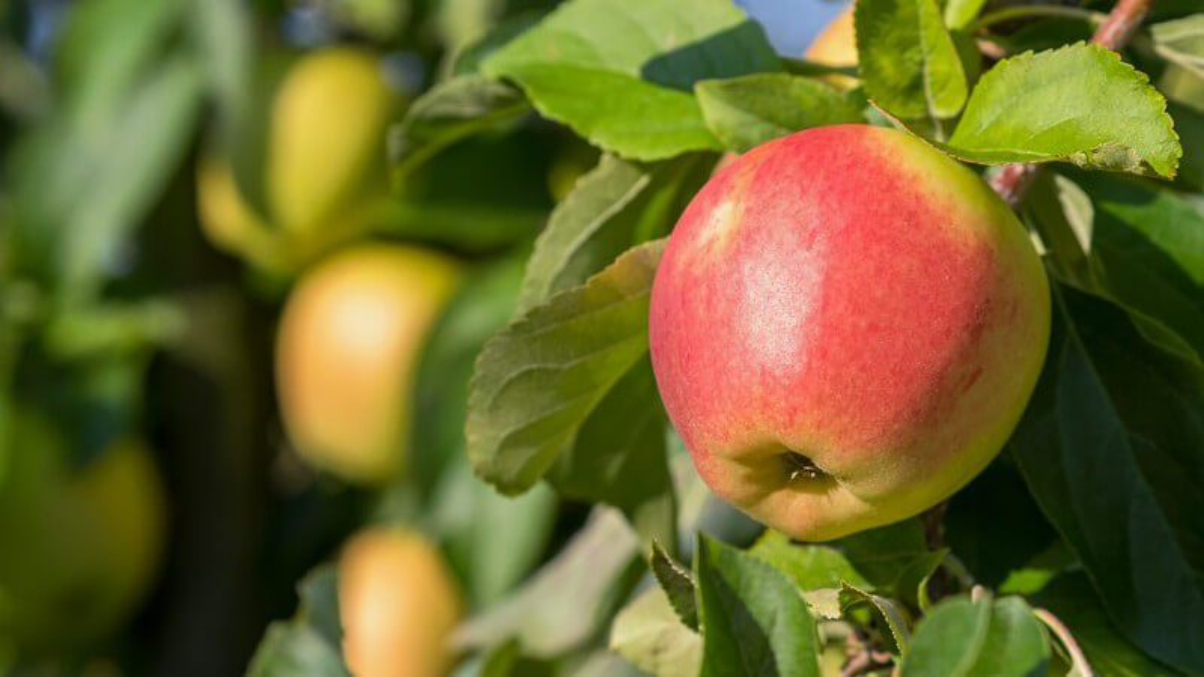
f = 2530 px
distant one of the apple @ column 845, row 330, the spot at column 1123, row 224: The spot at column 1123, row 224.
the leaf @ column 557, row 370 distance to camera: 0.44 meters.
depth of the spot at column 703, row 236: 0.40 meters.
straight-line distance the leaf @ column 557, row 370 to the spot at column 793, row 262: 0.06 meters.
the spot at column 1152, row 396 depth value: 0.44 meters.
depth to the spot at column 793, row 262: 0.39 meters.
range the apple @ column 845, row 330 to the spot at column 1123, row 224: 0.09 meters.
